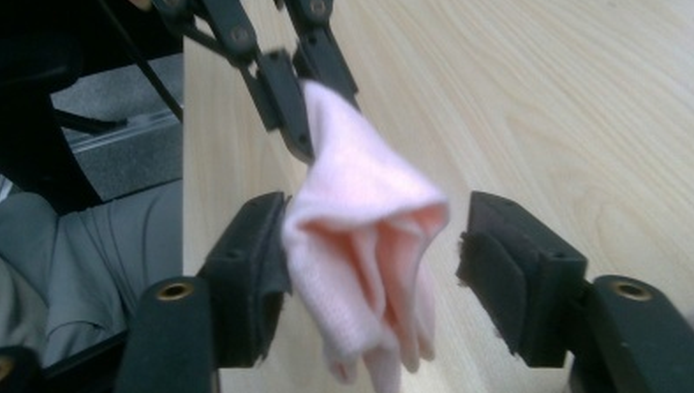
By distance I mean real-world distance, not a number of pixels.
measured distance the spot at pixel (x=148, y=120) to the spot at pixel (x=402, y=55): 1195 mm
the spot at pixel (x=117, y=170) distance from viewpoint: 1172 mm
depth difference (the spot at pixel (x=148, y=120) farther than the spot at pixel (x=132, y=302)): 980 mm
